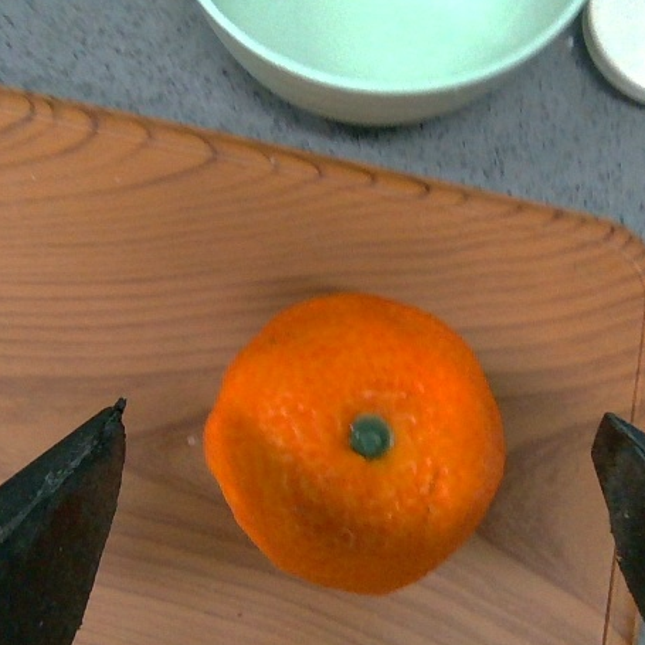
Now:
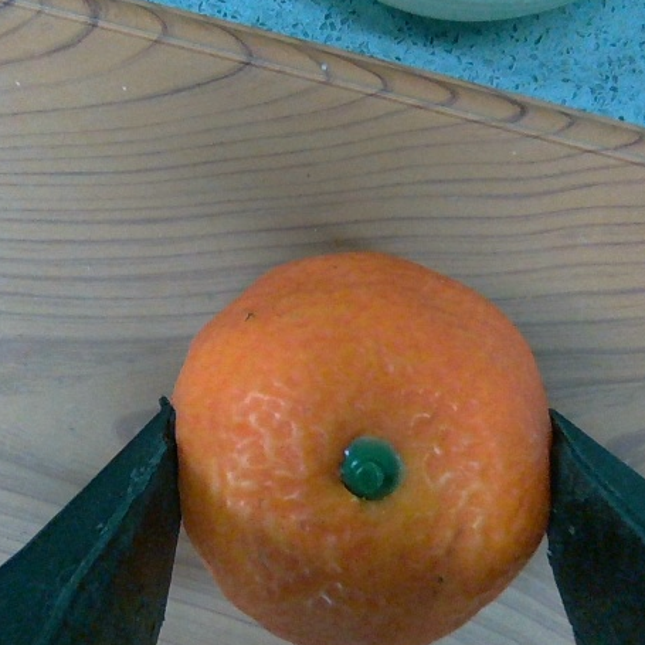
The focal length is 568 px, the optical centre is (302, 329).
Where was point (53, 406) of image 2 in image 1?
[53, 432]
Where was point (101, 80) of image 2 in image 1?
[98, 173]
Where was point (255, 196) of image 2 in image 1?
[220, 259]
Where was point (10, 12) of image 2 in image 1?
[30, 125]
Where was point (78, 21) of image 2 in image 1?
[82, 130]
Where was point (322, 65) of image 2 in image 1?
[271, 159]
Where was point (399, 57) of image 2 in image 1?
[332, 150]
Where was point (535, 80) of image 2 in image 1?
[439, 165]
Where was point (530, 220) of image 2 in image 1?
[438, 272]
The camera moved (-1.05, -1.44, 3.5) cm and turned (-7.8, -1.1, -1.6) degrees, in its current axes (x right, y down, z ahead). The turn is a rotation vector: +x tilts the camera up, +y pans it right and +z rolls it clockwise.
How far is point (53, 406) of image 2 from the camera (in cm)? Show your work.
Same point in image 1: (53, 432)
Lens distortion: small
Without the rotation = (53, 432) rotated by (7.8, 1.1, 1.6) degrees = (68, 346)
Disparity in y = 346 - 406 = -60 px
Pixels from centre = 346 - 329 = 17 px
Depth = (focal length * move down - pixels from centre * move ahead) / disparity = (568 * (-1.44) - 17 * 3.5) / (-60) = (-817.92 - 59.5) / (-60) = -877.42 / (-60) = 14.6 cm
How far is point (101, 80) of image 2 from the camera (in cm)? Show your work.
Same point in image 1: (98, 173)
Lens distortion: small
Without the rotation = (98, 173) rotated by (7.8, 1.1, 1.6) degrees = (106, 82)
Disparity in x = 106 - 101 = 5 px, too small to triangulate
Estimated depth ≈ 15.5 cm
